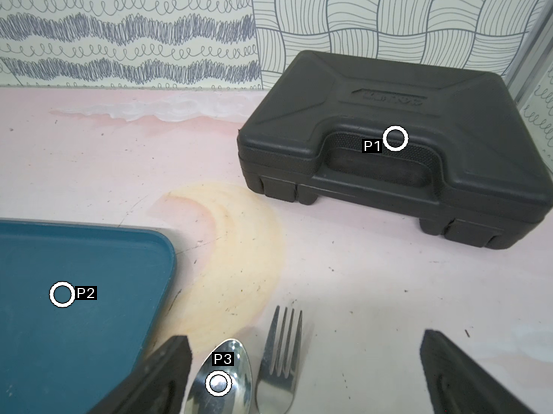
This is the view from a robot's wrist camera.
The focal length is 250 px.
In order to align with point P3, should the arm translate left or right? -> left
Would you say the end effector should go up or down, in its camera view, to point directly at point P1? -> up
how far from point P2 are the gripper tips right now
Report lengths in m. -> 0.194
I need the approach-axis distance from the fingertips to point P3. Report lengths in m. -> 0.017
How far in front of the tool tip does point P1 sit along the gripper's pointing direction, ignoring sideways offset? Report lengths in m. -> 0.147
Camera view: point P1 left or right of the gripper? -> right
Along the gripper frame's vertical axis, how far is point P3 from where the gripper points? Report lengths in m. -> 0.053 down
